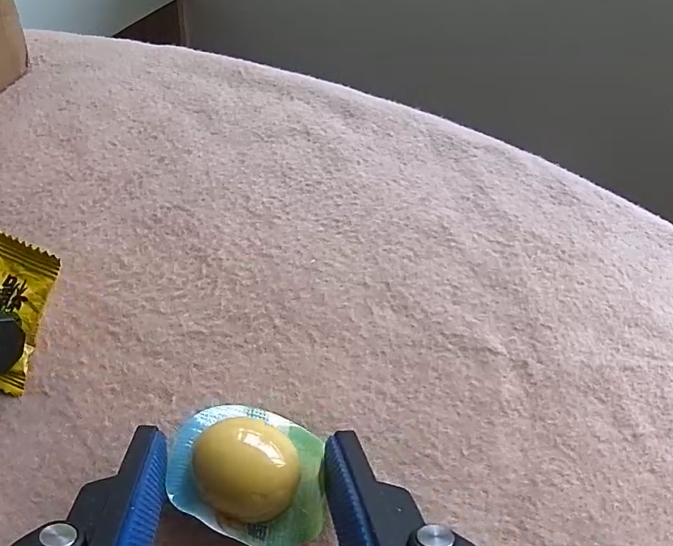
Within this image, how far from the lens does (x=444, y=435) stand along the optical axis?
0.450 ft

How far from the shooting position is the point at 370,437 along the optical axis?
0.134 meters

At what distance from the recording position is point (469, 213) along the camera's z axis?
0.644 ft

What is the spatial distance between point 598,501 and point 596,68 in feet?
1.924

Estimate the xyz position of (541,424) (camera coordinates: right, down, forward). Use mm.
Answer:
(66, 45, 142)

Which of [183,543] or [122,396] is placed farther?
[122,396]

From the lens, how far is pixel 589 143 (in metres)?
0.614

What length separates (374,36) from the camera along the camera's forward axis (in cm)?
63.7

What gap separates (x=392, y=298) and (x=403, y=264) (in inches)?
0.60

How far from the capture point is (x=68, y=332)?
14.2 cm

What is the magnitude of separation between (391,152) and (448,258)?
61mm

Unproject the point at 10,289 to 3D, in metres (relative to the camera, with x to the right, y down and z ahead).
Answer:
(-0.097, 0.003, 0.127)

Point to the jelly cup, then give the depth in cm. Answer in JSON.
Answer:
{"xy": [245, 476], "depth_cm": 10.4}

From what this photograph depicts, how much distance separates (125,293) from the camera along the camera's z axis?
0.505 ft

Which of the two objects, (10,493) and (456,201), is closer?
(10,493)

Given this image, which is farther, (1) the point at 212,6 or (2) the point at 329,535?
(1) the point at 212,6

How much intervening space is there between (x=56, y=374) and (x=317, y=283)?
0.089 meters

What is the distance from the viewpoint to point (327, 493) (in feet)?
0.358
